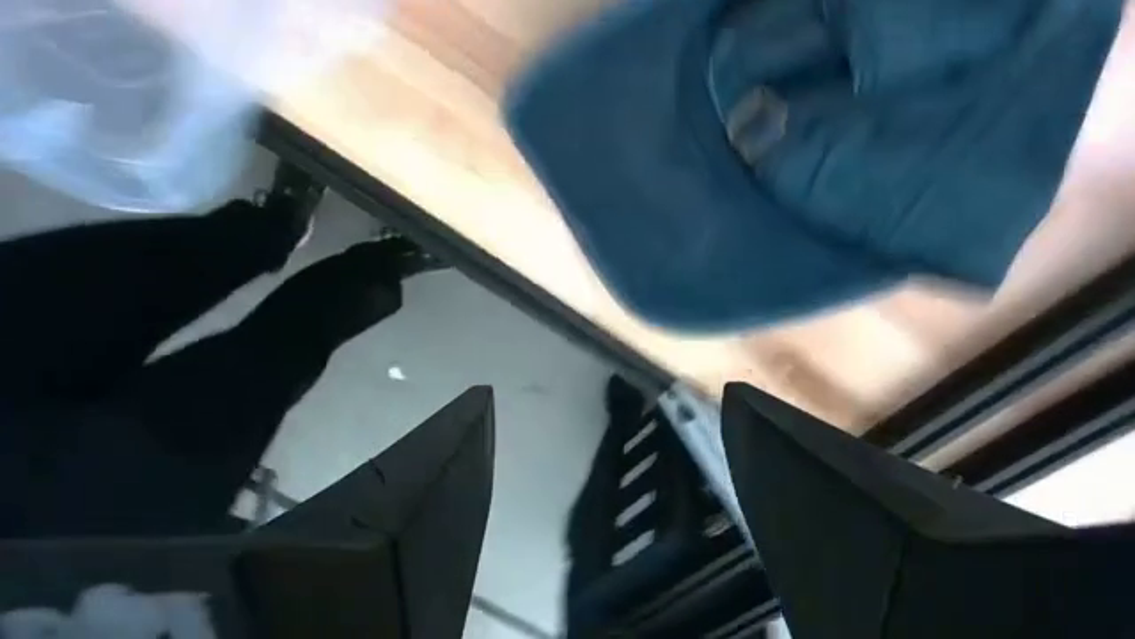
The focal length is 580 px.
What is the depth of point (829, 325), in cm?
30.7
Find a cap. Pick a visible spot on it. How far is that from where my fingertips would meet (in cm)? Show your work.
Where the fingertips would meet: at (620, 413), depth ≈ 10.9 cm
Cap: at (834, 142), depth ≈ 24.8 cm
Ahead = object depth - fingertip depth = 24.8 - 10.9 = 13.9 cm
Right of the fingertips ≈ 10.7 cm
Down from the fingertips ≈ -9.3 cm
Straight-line distance = sqrt(ahead^2 + right^2 + down^2) = sqrt(13.9^2 + 10.7^2 + (-9.3)^2) = 19.9 cm
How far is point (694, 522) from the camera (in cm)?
42.2
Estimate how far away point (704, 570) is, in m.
0.421
